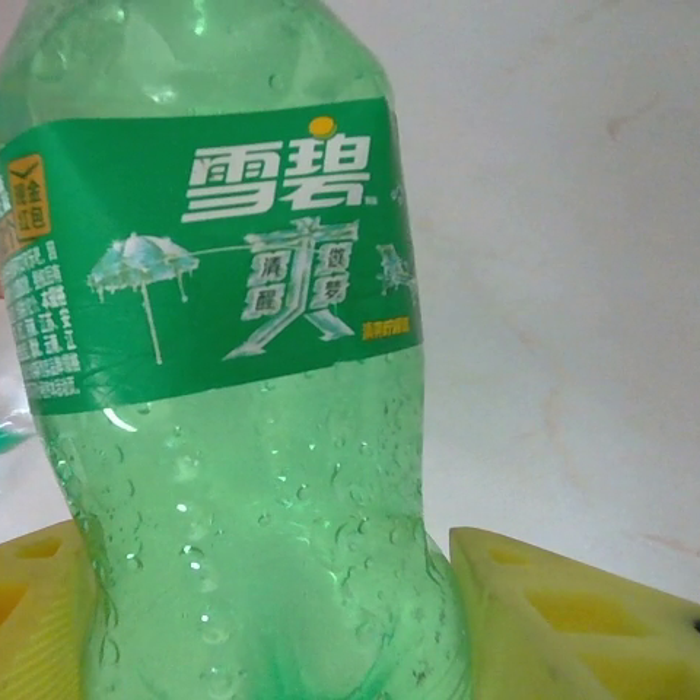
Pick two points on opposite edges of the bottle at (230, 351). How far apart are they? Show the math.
Real size ≈ 4.9 cm
Opposite edges: (26, 380), (419, 325)
Size in pixels = sqrt((419 - 26)^2 + (380 - 325)^2) = 397 px
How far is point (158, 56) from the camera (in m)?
0.063
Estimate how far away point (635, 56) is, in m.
0.154
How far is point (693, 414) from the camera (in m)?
0.150
